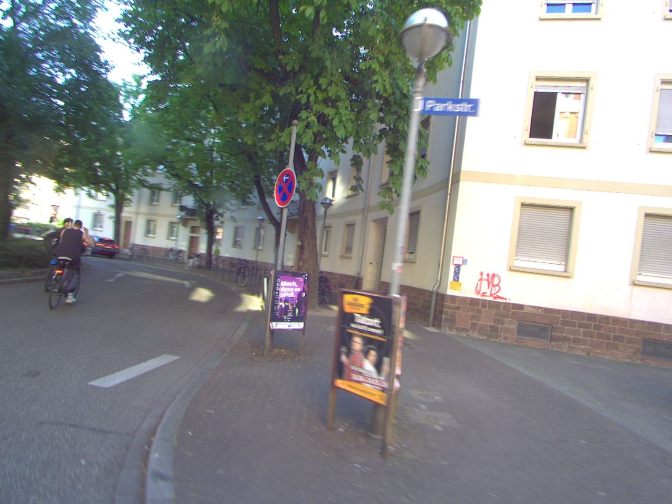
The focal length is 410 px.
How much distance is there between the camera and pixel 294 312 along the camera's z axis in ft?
20.6

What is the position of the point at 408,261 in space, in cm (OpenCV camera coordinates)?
(243, 32, 1396)

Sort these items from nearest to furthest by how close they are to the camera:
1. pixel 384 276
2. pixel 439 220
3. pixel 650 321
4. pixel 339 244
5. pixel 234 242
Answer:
pixel 650 321, pixel 439 220, pixel 384 276, pixel 339 244, pixel 234 242

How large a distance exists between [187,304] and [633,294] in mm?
10946

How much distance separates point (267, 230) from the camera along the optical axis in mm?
30258

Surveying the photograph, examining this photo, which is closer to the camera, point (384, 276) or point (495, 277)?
point (495, 277)

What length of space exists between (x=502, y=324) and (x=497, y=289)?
82 cm

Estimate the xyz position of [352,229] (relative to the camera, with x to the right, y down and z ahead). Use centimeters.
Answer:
(79, -105, 2077)

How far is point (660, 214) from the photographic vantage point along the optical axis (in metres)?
9.82

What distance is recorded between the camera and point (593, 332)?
9.88 metres

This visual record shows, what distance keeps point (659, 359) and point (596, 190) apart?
3.99 metres

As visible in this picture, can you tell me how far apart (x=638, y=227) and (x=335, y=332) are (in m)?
7.47

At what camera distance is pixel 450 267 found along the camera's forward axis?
10.7 meters

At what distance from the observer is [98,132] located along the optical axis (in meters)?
17.9

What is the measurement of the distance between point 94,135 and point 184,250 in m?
21.8

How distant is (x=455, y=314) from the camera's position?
10.5m

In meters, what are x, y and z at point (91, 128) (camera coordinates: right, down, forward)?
(-10.03, -4.87, 16.91)

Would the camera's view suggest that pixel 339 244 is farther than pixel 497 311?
Yes

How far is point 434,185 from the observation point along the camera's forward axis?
12.6m

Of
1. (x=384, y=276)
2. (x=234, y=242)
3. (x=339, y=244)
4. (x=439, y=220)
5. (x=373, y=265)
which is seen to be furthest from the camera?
(x=234, y=242)

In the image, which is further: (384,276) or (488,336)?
(384,276)

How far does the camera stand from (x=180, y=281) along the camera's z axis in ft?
59.4

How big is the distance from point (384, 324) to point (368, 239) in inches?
591
